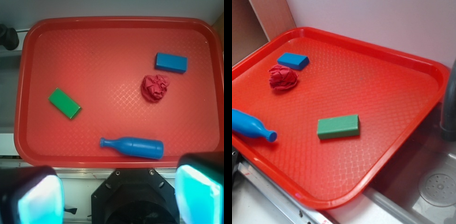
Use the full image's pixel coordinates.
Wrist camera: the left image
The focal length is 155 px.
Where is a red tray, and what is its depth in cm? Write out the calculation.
Position in the image: (124, 26)
Edge pixels: (123, 17), (123, 167)
Apparent span = 167 - 17 = 150 px
Real span ≈ 29.1 cm
Distance = focal length * real span / apparent span = 155 * 29.1 / 150 = 30.1 cm
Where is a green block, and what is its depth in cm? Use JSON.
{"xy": [64, 103], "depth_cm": 28.3}
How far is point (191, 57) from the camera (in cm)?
30.4
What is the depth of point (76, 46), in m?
0.31
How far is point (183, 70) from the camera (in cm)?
29.2
